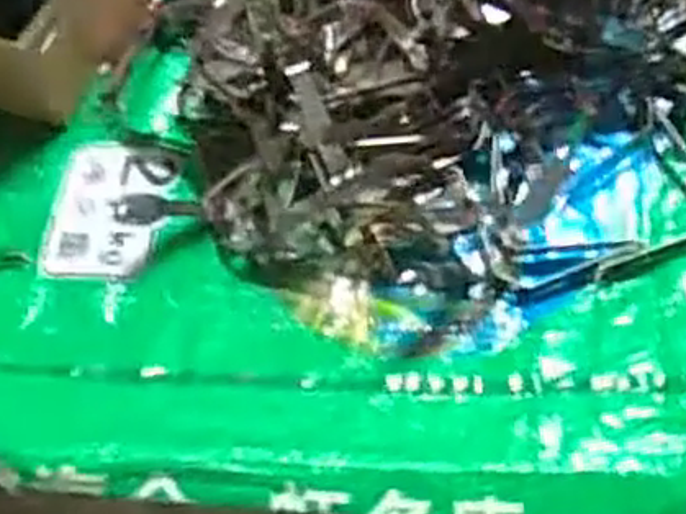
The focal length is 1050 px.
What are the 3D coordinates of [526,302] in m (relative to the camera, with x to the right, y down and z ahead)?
(0.067, 0.016, 0.379)

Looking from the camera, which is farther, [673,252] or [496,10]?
[496,10]

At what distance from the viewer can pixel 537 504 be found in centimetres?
33.7

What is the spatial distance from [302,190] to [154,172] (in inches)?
2.51

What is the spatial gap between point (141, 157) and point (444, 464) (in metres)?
0.175

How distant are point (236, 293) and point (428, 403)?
8.5cm

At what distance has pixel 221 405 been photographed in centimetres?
36.8

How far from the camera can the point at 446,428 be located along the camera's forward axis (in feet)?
1.161

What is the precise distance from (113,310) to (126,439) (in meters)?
0.057

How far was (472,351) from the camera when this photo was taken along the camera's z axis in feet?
1.218

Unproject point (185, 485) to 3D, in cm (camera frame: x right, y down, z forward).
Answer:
(-4.7, 7.0, 35.0)

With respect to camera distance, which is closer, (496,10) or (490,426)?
(490,426)

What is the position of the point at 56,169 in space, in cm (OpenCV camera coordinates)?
(-11.1, -3.6, 43.7)

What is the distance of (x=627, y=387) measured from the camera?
0.350 meters

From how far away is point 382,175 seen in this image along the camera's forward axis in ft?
1.313

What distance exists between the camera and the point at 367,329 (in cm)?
38.3

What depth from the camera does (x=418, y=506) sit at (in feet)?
1.120

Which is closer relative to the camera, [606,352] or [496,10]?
[606,352]

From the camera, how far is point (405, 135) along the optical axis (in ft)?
1.319

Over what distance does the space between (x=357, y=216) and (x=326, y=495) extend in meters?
0.105

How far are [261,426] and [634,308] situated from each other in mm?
135
